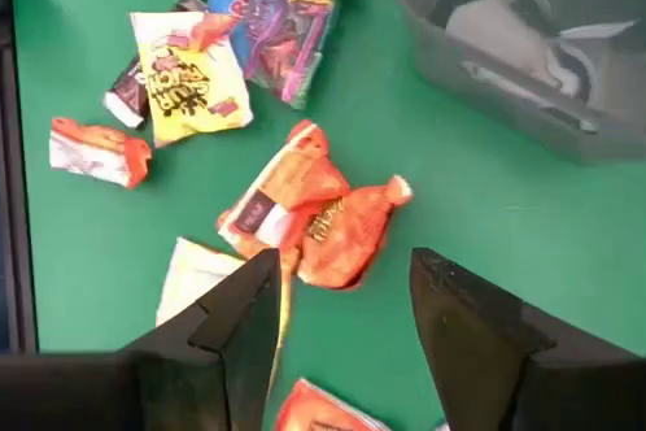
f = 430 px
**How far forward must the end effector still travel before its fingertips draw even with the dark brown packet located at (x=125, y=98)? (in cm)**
About 17.0 cm.

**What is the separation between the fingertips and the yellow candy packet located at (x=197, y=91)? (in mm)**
About 163 mm.

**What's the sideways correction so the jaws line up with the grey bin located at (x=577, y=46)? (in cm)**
12.6 cm to the right.

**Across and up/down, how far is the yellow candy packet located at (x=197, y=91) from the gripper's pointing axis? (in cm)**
7.3 cm to the left, 2.8 cm up.

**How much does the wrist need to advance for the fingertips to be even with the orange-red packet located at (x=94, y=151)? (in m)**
About 0.143 m.

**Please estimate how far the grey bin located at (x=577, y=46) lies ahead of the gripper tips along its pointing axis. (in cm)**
About 13.4 cm.

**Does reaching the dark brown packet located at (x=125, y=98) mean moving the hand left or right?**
Left.

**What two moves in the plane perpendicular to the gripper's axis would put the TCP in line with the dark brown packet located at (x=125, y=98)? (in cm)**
12.6 cm to the left, 2.1 cm up.

